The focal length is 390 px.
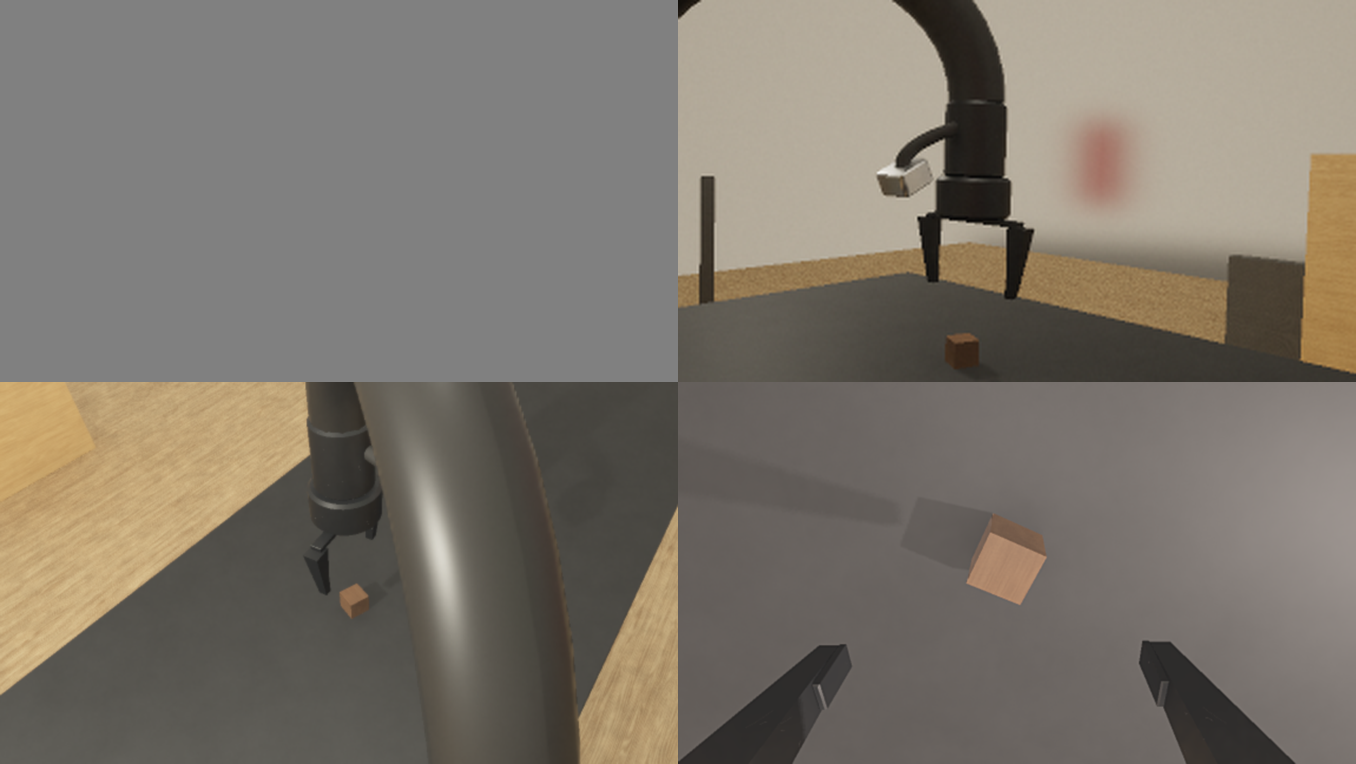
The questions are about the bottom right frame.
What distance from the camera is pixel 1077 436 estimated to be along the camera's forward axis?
179mm

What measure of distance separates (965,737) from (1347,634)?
0.245 metres

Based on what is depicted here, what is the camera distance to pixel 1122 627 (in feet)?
0.743

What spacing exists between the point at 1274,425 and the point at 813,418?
0.210m

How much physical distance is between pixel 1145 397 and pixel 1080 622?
0.120 m

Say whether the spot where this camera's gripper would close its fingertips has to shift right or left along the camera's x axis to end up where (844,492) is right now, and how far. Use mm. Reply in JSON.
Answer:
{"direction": "left", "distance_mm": 76}

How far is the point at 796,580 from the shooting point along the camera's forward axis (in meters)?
0.210

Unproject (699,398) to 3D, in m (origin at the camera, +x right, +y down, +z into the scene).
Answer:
(-0.139, -0.077, 0.171)

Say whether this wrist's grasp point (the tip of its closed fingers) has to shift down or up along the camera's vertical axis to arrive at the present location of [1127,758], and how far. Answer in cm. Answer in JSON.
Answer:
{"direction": "down", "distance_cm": 10.4}

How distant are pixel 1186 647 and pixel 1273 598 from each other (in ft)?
0.180

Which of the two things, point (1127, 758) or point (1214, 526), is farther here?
point (1127, 758)

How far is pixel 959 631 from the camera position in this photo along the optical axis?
0.227 meters

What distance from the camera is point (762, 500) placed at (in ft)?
0.626

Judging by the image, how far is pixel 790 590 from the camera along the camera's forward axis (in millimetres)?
213

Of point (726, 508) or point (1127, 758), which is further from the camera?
point (1127, 758)

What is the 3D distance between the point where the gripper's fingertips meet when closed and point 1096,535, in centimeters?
9.5

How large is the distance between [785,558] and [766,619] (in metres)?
0.043

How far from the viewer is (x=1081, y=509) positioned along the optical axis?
0.195 meters

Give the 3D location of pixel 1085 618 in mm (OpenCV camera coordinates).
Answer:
(40, 26, 223)

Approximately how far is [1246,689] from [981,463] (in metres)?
0.217

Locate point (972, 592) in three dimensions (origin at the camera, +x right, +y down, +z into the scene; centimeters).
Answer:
(-2.4, 1.1, 21.5)

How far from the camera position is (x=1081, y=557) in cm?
20.6

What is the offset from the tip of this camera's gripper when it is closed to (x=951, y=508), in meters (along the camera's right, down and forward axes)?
(-0.025, -0.060, 0.059)

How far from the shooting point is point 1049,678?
0.243m
